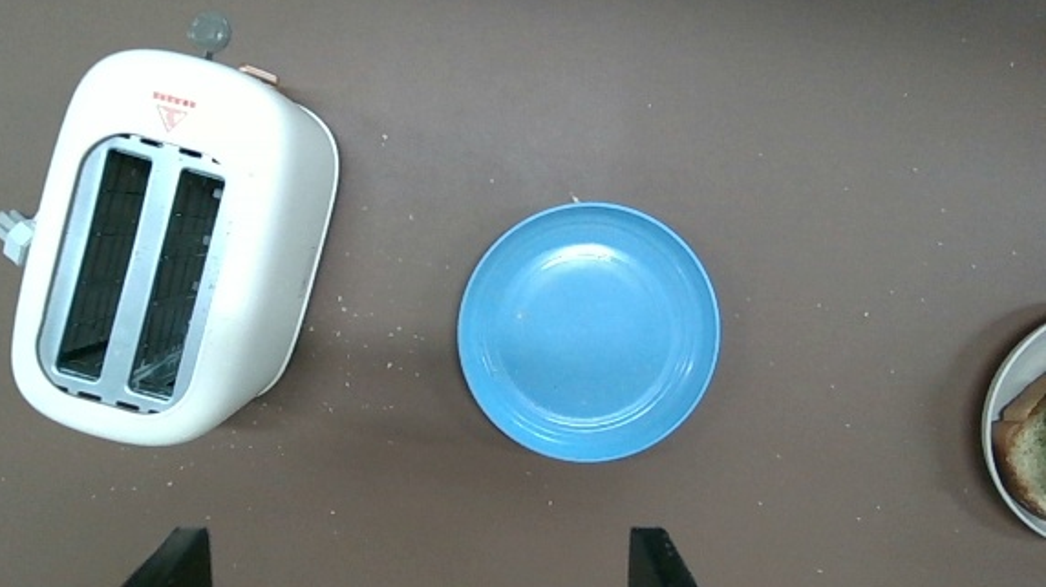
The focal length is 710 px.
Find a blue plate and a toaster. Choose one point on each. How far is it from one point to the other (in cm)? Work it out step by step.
Blue plate: at (589, 330), depth ≈ 55.3 cm
Toaster: at (170, 247), depth ≈ 40.9 cm
Offset across the image ≈ 27.3 cm
Depth offset = 55.3 − 40.9 = 14.4 cm
Straight-line distance = √(offset across the image² + depth offset²) = √(27.3² + 14.4²) = 30.9 cm
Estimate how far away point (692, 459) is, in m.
0.570
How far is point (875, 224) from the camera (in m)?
0.561
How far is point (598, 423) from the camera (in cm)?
55.5
